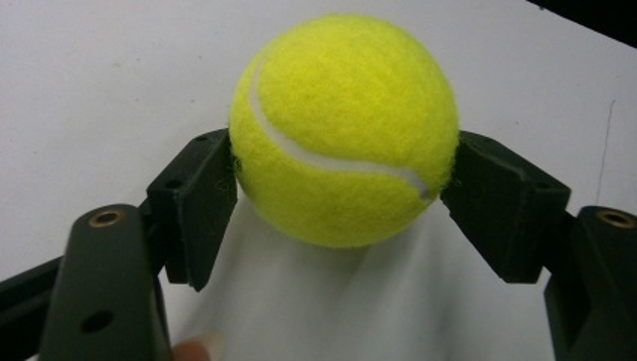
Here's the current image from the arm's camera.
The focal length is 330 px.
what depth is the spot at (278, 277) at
109 mm
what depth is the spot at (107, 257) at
60 mm
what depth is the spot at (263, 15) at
171 mm
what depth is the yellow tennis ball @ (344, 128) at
66 mm
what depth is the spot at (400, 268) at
117 mm
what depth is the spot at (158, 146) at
124 mm
